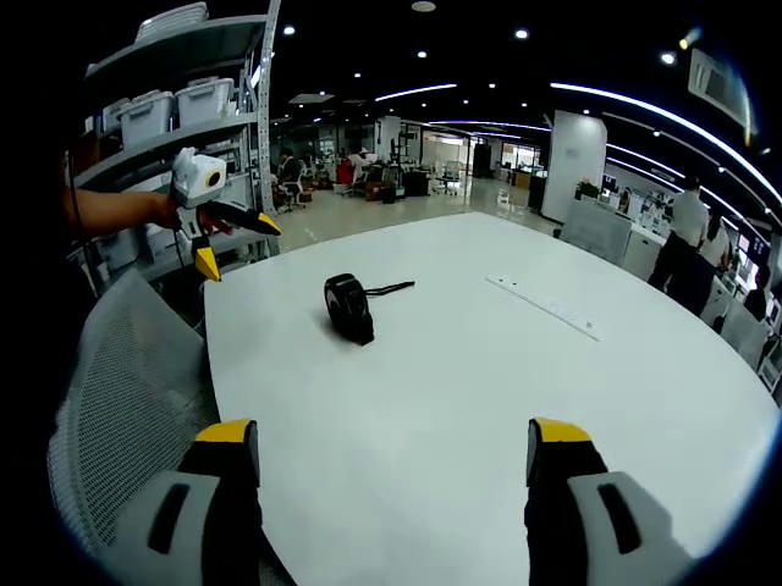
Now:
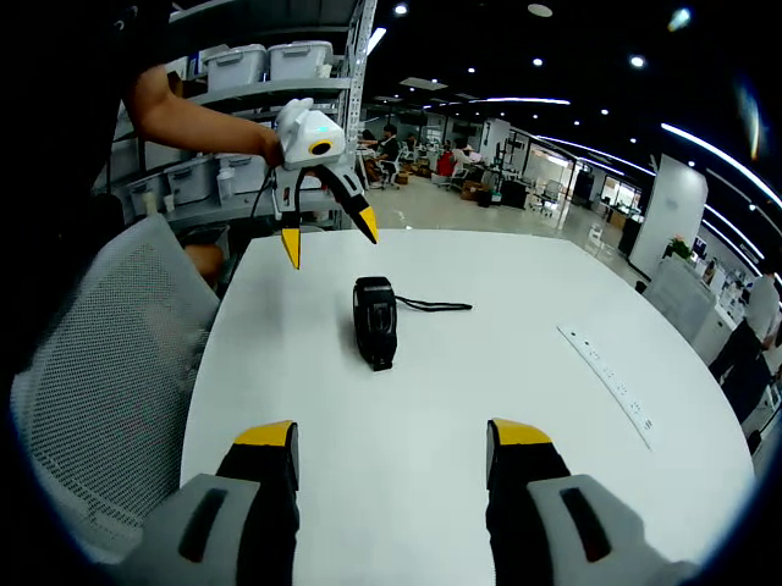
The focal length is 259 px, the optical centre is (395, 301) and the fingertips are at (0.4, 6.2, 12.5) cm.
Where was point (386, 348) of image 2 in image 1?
[366, 325]
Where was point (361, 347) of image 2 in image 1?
[341, 332]
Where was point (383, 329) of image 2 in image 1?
[360, 309]
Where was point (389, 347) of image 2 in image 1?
[367, 323]
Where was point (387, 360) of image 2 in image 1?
[370, 334]
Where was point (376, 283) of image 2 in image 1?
[344, 278]
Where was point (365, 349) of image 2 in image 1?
[348, 332]
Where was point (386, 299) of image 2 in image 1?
[356, 287]
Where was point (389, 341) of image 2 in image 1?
[366, 319]
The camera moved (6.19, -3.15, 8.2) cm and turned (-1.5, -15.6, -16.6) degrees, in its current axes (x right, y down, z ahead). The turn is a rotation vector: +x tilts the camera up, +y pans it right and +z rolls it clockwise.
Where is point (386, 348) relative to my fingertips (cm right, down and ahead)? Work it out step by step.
Same point in image 1: (366, 325)
Lens distortion: small
Corrected for the turn = (366, 325) rotated by (1.5, 15.6, 16.6) degrees = (431, 319)
Disparity in x = 431 - 386 = 45 px
Pixels from centre = 431 - 395 = 36 px
Depth = (focal length * move right - pixels from centre * move ahead) / disparity = (259 * 6.19 - 36 * 8.2) / 45 = (1603.21 - 295.2) / 45 = 1308.01 / 45 = 29.1 cm
Right of the camera = (x - centre x) * depth / focal length = (386 - 395) * 29.1 / 259 = -1.0 cm
Down from the camera = (y - centre y) * depth / focal length = (348 - 301) * 29.1 / 259 = 5.3 cm
Offset = (right, down, depth) - fingertips = (-1.0, 5.3, 29.1) - (0.4, 6.2, 12.5) = (-1.4, -0.9, 16.6) cm
Would closing now pinch that exact spot? no
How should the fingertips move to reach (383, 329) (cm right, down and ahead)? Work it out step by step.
Same point in image 1: (360, 309)
Lens distortion: small
Corrected for the turn = (360, 309) rotated by (1.5, 15.6, 16.6) degrees = (430, 302)
Disparity in x = 430 - 383 = 47 px
Pixels from centre = 430 - 395 = 35 px
Depth = (focal length * move right - pixels from centre * move ahead) / disparity = (259 * 6.19 - 35 * 8.2) / 47 = (1603.21 - 287) / 47 = 1316.21 / 47 = 28.0 cm
Right of the camera = (x - centre x) * depth / focal length = (383 - 395) * 28.0 / 259 = -1.3 cm
Down from the camera = (y - centre y) * depth / focal length = (329 - 301) * 28.0 / 259 = 3.0 cm
Offset = (right, down, depth) - fingertips = (-1.3, 3.0, 28.0) - (0.4, 6.2, 12.5) = (-1.7, -3.2, 15.5) cm
Would closing now pinch that exact spot? no
